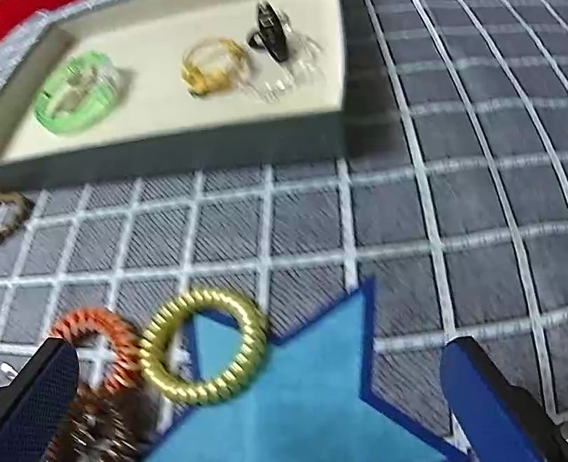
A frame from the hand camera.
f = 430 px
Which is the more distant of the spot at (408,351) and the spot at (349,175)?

spot at (349,175)

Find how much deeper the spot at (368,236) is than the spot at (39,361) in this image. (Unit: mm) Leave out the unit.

107

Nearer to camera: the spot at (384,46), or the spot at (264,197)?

spot at (264,197)

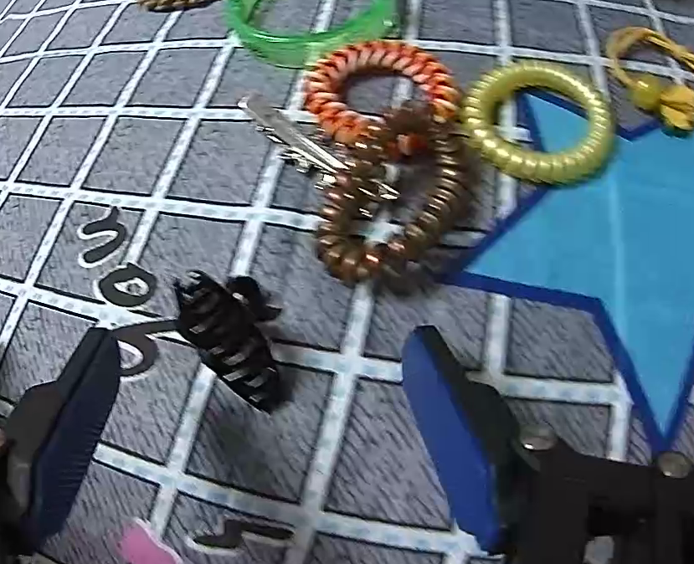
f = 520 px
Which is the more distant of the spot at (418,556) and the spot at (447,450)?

spot at (418,556)

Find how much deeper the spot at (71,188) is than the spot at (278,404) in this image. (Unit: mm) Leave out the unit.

40

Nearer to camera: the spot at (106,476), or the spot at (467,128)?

spot at (106,476)

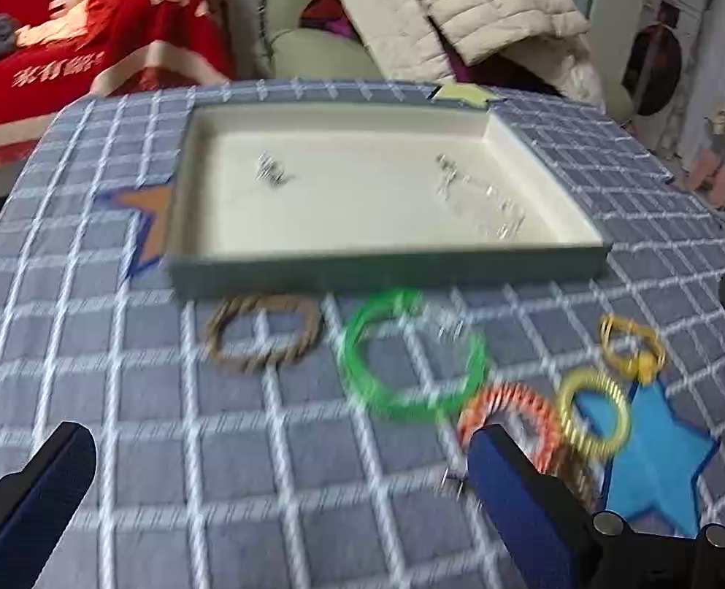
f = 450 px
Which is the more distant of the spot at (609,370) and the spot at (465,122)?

spot at (465,122)

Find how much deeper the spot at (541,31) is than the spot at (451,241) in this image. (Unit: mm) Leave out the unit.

349

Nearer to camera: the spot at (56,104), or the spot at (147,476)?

spot at (147,476)

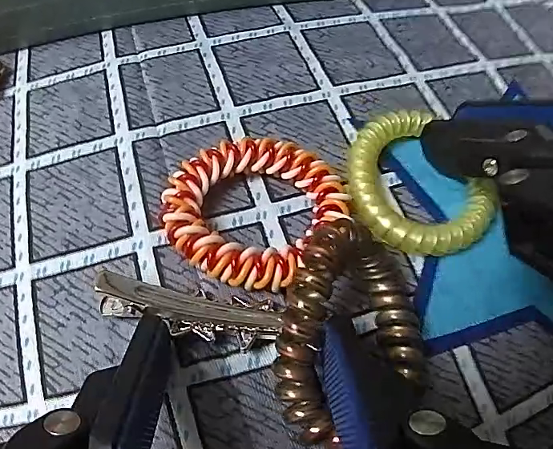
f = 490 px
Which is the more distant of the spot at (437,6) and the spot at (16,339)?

spot at (437,6)

